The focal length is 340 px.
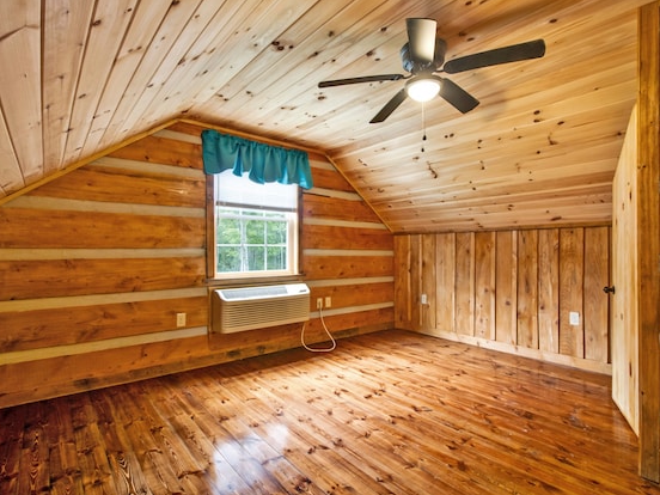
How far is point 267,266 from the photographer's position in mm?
3777

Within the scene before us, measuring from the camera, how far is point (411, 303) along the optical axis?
4.64 metres

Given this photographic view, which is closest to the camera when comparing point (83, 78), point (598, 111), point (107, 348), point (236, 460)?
point (83, 78)

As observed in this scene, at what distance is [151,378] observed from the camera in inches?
119

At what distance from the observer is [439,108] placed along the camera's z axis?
8.69 ft

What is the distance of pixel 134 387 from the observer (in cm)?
281

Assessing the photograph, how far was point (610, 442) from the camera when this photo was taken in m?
1.88

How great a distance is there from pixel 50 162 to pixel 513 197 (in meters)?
3.64

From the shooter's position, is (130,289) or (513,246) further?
(513,246)

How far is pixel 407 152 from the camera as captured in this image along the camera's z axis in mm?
3388

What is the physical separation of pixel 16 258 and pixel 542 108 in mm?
3853

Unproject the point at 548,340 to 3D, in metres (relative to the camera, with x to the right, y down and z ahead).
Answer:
(2.21, 0.94, 3.39)

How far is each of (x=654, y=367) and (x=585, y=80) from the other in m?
1.68

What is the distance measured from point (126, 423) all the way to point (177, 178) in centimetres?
198

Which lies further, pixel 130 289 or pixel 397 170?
pixel 397 170

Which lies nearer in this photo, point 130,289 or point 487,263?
point 130,289

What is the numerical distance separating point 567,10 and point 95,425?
11.5 feet

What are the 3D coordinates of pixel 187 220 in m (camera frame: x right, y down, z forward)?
(-1.30, -0.24, 3.21)

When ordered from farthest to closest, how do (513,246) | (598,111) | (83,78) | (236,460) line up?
(513,246), (598,111), (236,460), (83,78)

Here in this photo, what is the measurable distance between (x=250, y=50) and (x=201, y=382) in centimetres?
252

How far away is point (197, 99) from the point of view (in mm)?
2684

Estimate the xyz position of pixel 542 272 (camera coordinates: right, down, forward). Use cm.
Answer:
(219, 25, 346)

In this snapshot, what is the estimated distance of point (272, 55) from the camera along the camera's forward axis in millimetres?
2043
